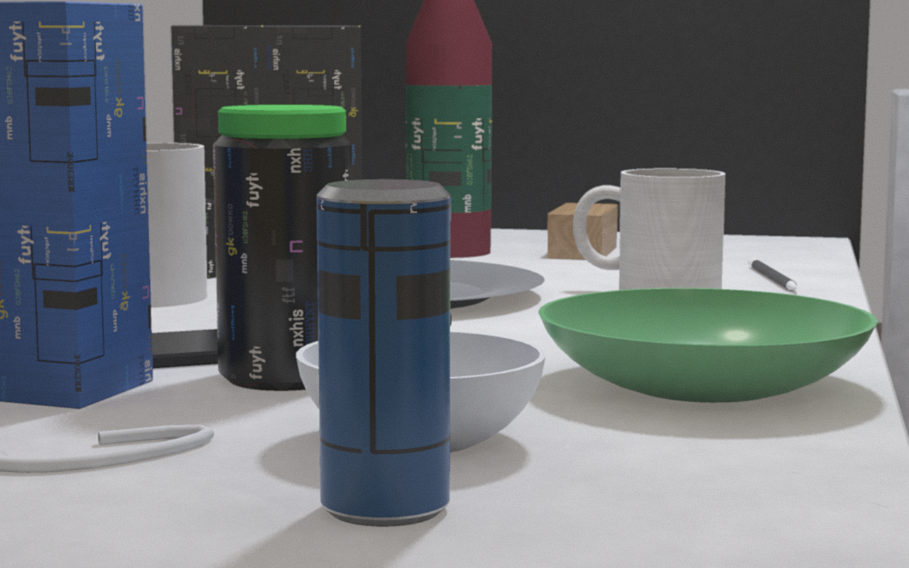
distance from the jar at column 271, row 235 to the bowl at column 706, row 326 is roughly 27.5 cm
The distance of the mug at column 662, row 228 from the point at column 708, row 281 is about 5.4 cm.
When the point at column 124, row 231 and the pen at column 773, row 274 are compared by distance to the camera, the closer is the point at column 124, row 231.
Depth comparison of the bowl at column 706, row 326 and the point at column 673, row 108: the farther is the point at column 673, row 108.
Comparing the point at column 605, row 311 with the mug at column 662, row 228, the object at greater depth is the mug at column 662, row 228.
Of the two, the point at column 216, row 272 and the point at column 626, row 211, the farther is the point at column 626, row 211.
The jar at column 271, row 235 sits 85.5 cm from the camera.
